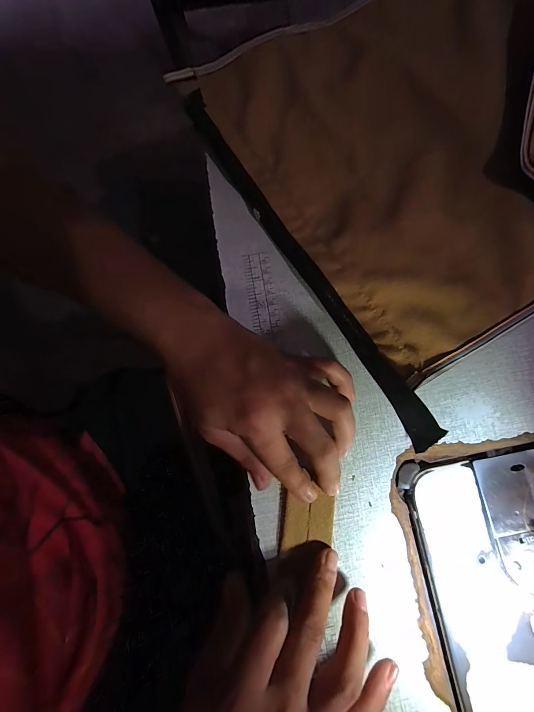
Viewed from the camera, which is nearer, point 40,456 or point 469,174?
point 469,174

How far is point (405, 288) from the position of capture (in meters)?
0.25

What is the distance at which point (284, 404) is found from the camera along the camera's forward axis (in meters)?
0.20

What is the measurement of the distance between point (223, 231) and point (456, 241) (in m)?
0.20

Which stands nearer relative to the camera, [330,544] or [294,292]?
[330,544]

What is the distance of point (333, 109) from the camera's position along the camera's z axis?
315mm

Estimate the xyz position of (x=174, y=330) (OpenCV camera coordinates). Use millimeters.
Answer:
(-57, -16, 223)

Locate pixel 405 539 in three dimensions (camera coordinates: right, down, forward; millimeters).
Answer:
(101, 131, 216)

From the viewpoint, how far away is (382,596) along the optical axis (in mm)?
209

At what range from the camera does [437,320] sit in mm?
248

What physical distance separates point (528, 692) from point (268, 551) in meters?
0.19

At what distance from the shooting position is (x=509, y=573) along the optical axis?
0.20 meters

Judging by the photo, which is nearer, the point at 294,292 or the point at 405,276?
the point at 405,276

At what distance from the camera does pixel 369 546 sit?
0.716ft

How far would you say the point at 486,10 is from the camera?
0.32m

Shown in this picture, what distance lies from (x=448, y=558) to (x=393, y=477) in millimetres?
65

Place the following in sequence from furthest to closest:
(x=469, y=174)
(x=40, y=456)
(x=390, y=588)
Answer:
(x=40, y=456) → (x=469, y=174) → (x=390, y=588)

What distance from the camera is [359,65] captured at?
0.33m

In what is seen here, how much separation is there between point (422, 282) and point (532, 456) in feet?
0.51

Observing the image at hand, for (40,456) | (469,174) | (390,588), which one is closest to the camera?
(390,588)

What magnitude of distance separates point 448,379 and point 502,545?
12.3 cm

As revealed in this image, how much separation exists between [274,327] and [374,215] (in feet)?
0.43

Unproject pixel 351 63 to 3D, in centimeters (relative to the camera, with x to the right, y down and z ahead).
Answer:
(8.9, -29.1, 33.0)
